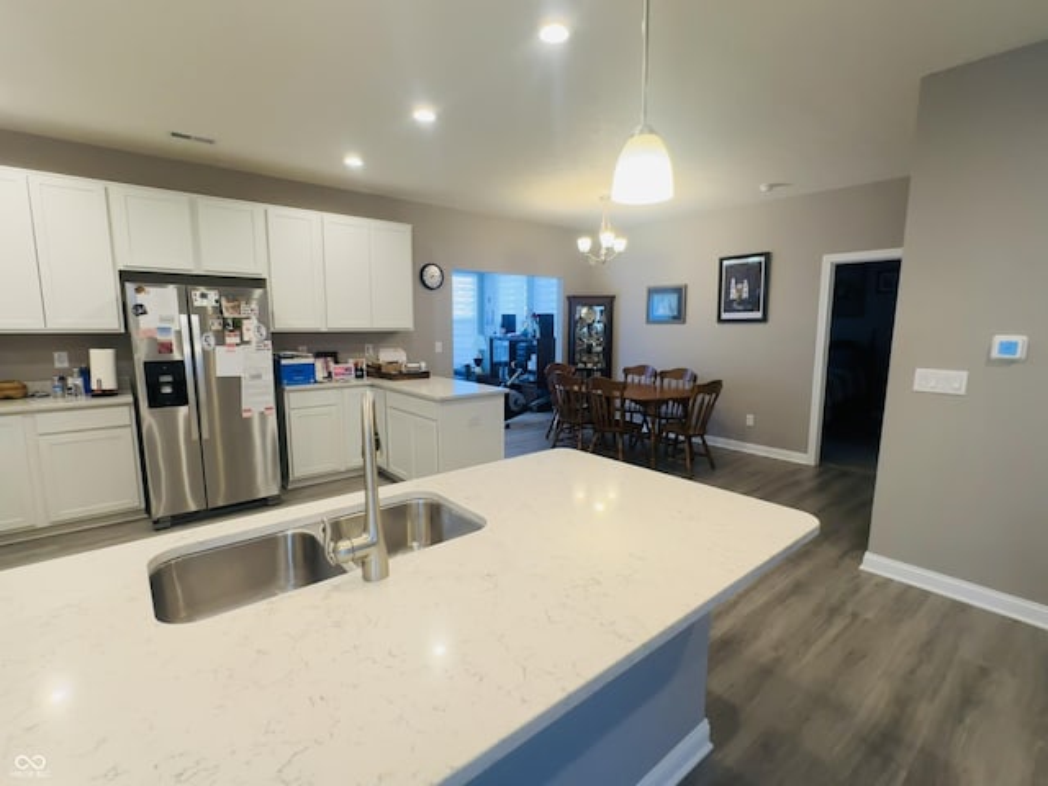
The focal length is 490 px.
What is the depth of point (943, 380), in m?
2.539
